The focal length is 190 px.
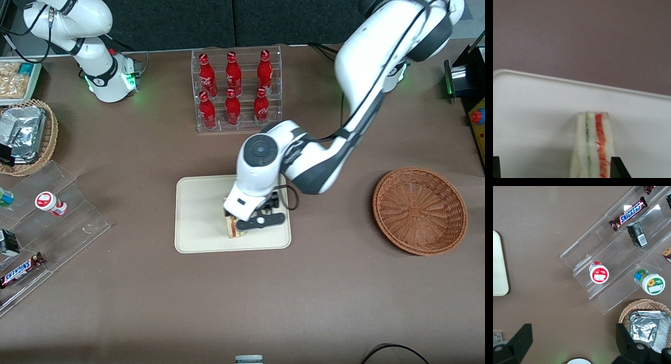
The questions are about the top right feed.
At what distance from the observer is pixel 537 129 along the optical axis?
0.300 metres

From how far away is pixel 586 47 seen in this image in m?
0.309

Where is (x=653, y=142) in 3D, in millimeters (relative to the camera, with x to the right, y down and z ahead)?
(124, 94, 329)

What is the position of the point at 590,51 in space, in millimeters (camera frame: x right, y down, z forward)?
(13, -60, 310)

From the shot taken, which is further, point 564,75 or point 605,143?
point 564,75

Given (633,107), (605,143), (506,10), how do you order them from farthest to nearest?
1. (633,107)
2. (506,10)
3. (605,143)

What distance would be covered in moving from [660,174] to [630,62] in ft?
0.674

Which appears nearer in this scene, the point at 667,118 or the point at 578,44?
the point at 578,44

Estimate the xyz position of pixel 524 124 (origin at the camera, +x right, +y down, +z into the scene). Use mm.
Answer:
(-93, 57, 297)

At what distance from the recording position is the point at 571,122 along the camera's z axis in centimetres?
30.7

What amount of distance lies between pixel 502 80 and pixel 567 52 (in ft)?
0.367

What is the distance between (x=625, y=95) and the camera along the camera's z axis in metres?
0.319

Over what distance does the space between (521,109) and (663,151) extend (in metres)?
0.255

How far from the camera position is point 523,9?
0.962 feet

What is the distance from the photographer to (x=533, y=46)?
297 mm

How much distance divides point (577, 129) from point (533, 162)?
9.4 cm

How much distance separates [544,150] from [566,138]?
0.140 feet

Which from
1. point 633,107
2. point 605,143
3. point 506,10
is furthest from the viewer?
point 633,107

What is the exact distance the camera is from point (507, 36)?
0.954 ft

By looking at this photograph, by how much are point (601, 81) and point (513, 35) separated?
0.158 m

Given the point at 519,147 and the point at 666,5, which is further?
the point at 666,5

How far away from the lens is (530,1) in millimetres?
295

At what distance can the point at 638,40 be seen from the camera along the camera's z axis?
1.055ft
